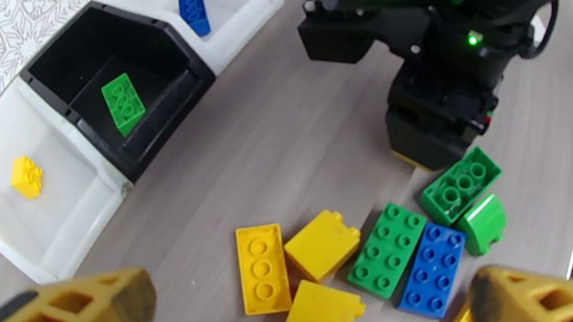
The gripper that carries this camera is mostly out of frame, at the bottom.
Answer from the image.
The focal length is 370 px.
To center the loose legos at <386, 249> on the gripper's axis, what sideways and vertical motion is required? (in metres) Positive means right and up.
(0.055, -0.098)
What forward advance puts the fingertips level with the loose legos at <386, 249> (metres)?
0.105
